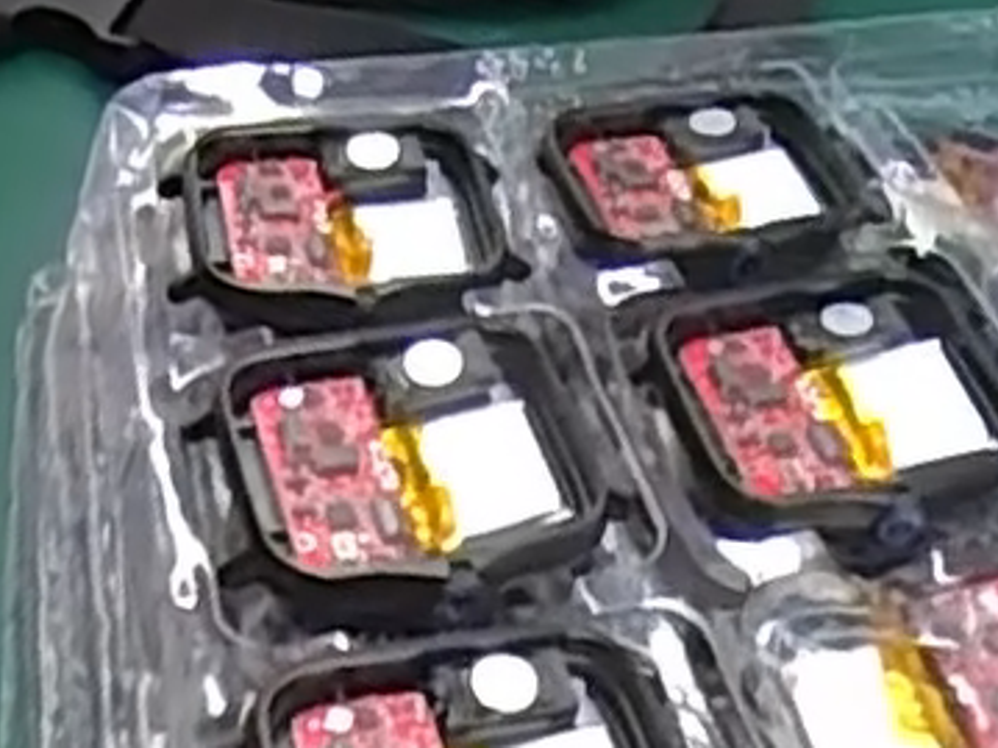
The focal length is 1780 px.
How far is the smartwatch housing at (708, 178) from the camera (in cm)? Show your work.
Endpoints: (548, 180), (864, 169)
Physical size ~ 4.8 cm
Apparent size = sqrt((864 - 548)**2 + (180 - 169)**2) = 316 px
Distance from the camera = focal length * physical size / apparent size = 1780 * 4.8 / 316 = 27.0 cm
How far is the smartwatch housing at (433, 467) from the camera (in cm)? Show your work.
Endpoints: (225, 460), (597, 460)
Physical size ~ 4.5 cm
Apparent size = 597 - 225 = 372 px
Distance from the camera = focal length * physical size / apparent size = 1780 * 4.5 / 372 = 21.5 cm
